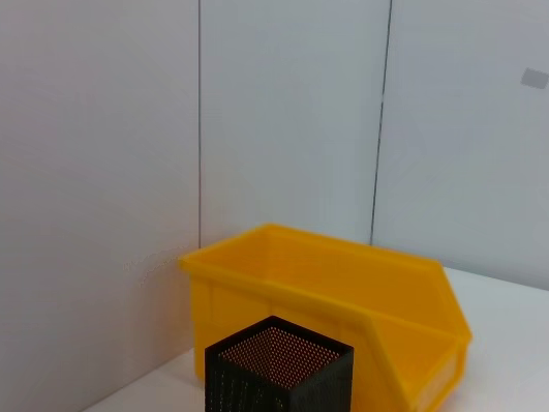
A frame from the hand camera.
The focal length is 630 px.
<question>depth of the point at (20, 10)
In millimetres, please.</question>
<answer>422 mm.</answer>
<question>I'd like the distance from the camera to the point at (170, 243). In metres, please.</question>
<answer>It's about 0.588 m away.</answer>
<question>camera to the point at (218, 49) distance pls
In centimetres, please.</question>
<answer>60.2 cm or so.</answer>
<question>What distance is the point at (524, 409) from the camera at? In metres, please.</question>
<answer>0.569 m, roughly.</answer>
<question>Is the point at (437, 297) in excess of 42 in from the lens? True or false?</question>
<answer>false</answer>
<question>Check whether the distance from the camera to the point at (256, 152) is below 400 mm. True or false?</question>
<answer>false</answer>
